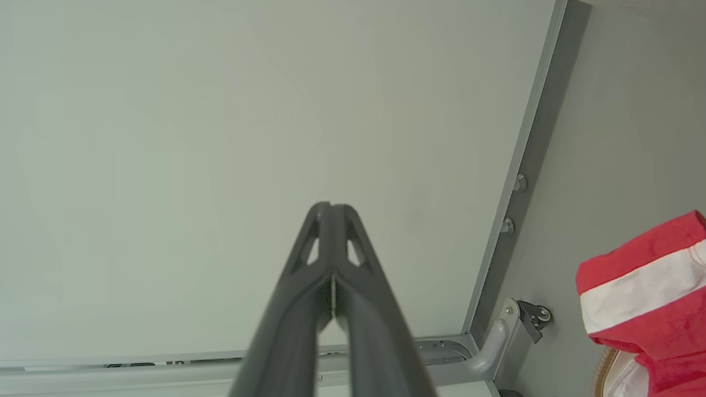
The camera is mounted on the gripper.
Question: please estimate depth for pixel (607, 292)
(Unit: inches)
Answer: In this image, the depth of pixel (607, 292) is roughly 15.2 in.

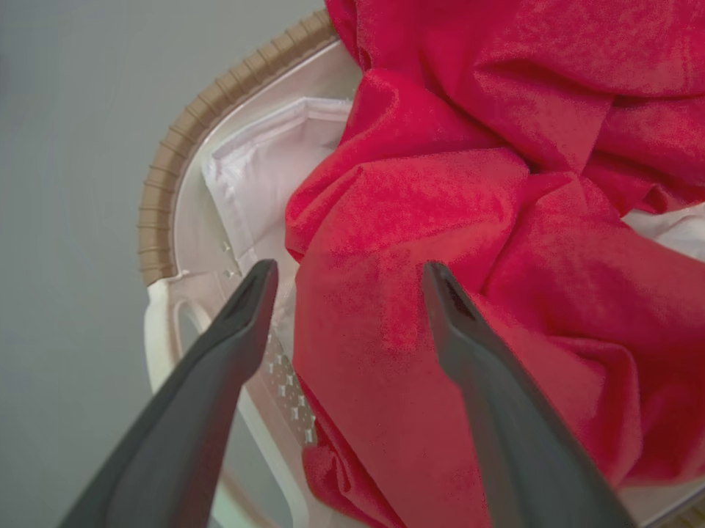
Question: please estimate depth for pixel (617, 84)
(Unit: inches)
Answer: In this image, the depth of pixel (617, 84) is roughly 5.9 in.

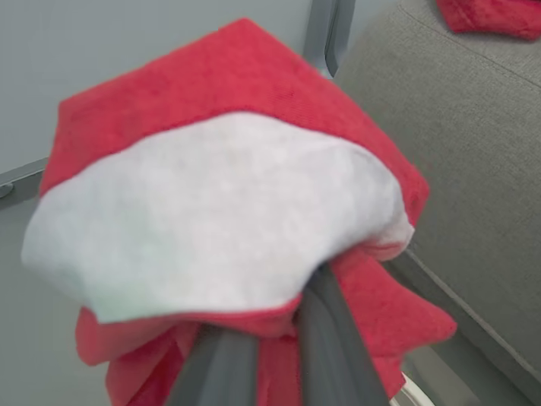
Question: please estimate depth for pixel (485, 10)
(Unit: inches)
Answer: In this image, the depth of pixel (485, 10) is roughly 12.0 in.

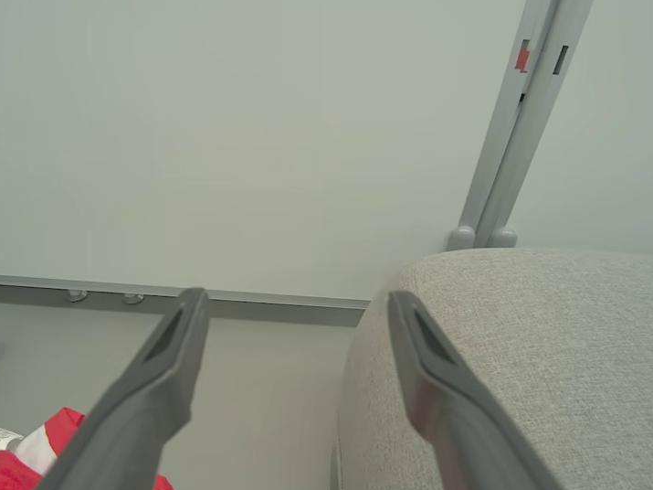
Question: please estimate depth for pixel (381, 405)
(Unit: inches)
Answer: In this image, the depth of pixel (381, 405) is roughly 14.0 in.

